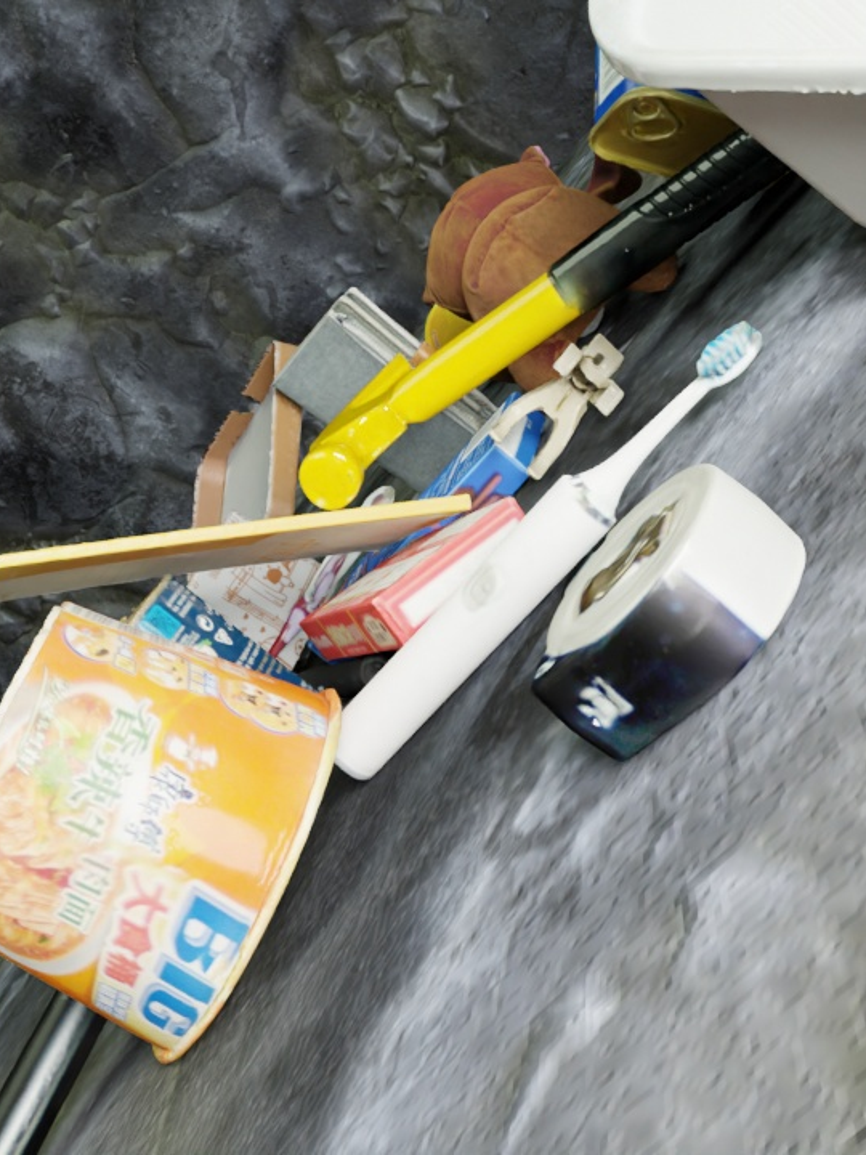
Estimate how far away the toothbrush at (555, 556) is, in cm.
53.6
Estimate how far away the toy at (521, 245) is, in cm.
84.6
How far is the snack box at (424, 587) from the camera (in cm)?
66.1
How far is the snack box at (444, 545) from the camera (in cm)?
78.6
